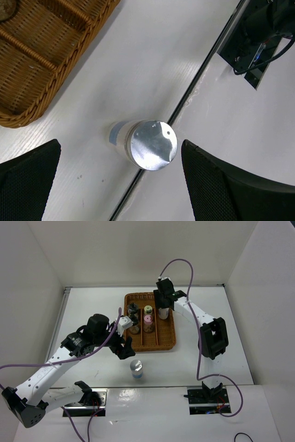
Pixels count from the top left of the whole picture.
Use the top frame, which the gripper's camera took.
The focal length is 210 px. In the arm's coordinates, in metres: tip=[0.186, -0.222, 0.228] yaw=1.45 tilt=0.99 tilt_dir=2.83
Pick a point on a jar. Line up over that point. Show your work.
Jar: at (151, 145)
Spot straight below the gripper: (88, 138)
Error right in the picture ≈ 0.055 m
Error up in the picture ≈ -0.005 m
Picture right, in the arm's axes = (cos(yaw), sin(yaw)) = (cos(1.45), sin(1.45)) = (0.121, 0.993)
Picture up, in the arm's axes = (-sin(yaw), cos(yaw)) = (-0.993, 0.121)
Move = error right · picture right + error up · picture up = 0.055 · (0.121, 0.993) + (-0.005) · (-0.993, 0.121) = (0.012, 0.054) m
Target = tip + move = (0.186, -0.222) + (0.012, 0.054) = (0.198, -0.168) m
Distance to move = √(0.012² + 0.054²) = 0.055 m
Lined up to begin with (within 0.02 m)? 0.055 ≥ 0.02, so no
